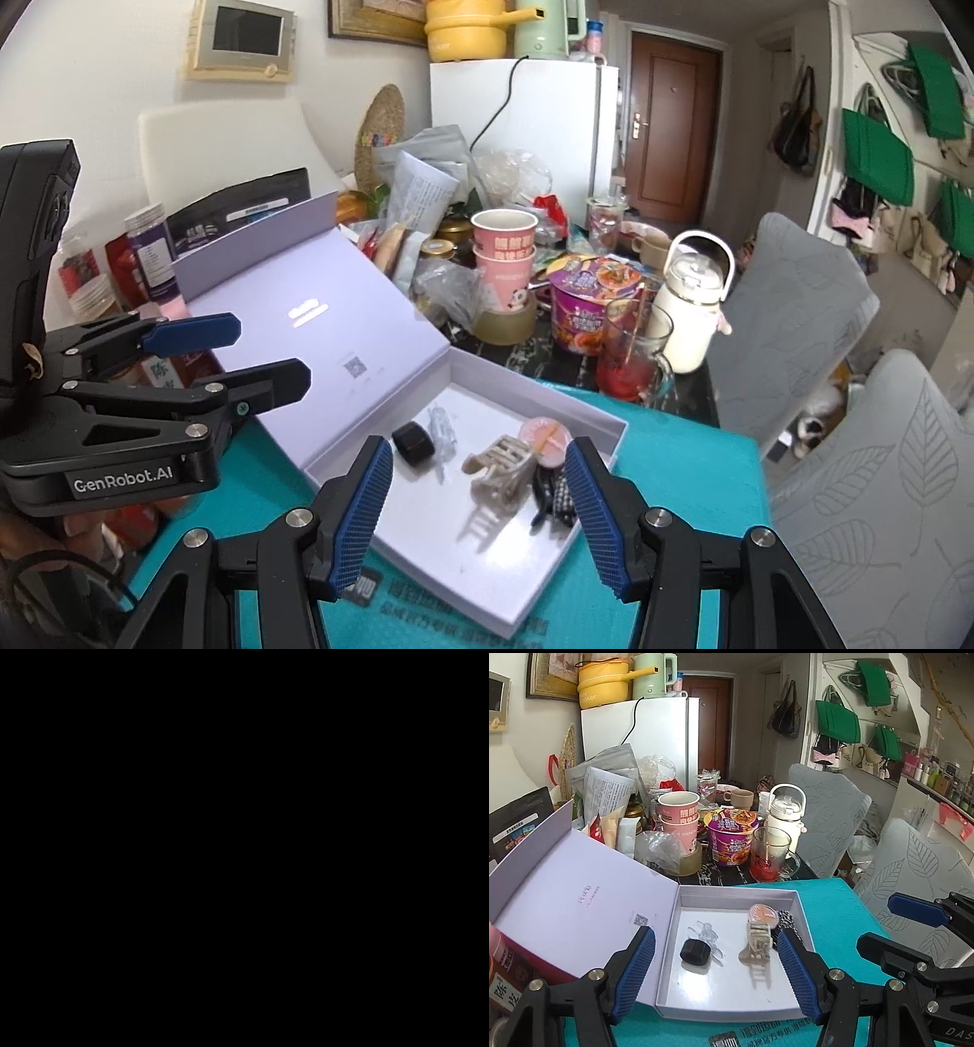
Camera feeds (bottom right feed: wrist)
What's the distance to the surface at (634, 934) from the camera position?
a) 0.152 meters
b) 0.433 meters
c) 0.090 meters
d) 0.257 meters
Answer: d
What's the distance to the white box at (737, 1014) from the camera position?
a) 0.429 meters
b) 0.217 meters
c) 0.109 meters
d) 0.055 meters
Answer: b
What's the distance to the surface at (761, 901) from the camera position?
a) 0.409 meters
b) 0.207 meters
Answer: a
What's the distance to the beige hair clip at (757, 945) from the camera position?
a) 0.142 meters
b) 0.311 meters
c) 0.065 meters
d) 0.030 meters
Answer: b
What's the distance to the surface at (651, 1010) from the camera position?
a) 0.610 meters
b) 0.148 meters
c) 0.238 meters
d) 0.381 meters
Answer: c
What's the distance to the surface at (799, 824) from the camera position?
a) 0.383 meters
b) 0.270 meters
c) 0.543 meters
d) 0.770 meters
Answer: c
